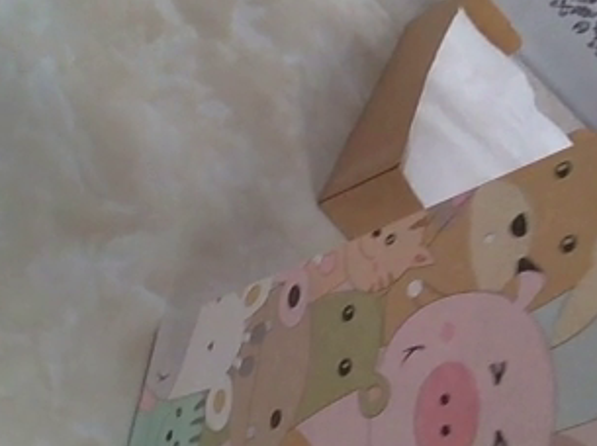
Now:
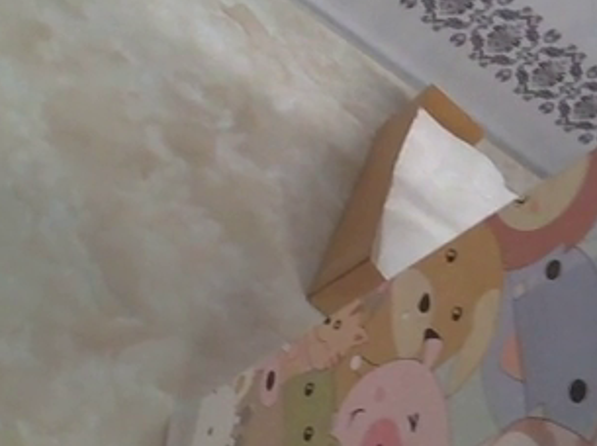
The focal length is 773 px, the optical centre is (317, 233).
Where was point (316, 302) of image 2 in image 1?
[327, 209]
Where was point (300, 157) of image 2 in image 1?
[322, 43]
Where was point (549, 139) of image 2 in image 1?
[576, 62]
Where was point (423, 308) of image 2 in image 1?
[517, 231]
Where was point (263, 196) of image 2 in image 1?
[279, 82]
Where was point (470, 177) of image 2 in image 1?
[502, 91]
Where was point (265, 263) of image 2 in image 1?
[275, 158]
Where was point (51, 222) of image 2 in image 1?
[37, 79]
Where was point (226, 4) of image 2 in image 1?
out of view
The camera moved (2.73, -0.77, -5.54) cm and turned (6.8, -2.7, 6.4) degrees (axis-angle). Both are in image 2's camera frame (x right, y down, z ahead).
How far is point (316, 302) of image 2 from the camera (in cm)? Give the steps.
In image 1: (327, 209)
Lens distortion: small
Corrected for the turn = (327, 209) rotated by (-6.8, 2.7, -6.4) degrees = (366, 298)
Parallax in x = 366 - 316 = 50 px
Pixels from centre = 366 - 317 = 49 px
Depth = (focal length * move right - pixels from centre * move ahead) / parallax = (773 * 2.73 - 49 * (-5.54)) / 50 = (2110.29 - (-271.46)) / 50 = 2381.75 / 50 = 47.6 cm
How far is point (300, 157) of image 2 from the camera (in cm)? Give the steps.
In image 1: (322, 43)
Lens distortion: small
Corrected for the turn = (322, 43) rotated by (-6.8, 2.7, -6.4) degrees = (342, 136)
Parallax in x = 342 - 300 = 42 px
Pixels from centre = 342 - 317 = 25 px
Depth = (focal length * move right - pixels from centre * move ahead) / parallax = (773 * 2.73 - 25 * (-5.54)) / 42 = (2110.29 - (-138.5)) / 42 = 2248.79 / 42 = 53.5 cm
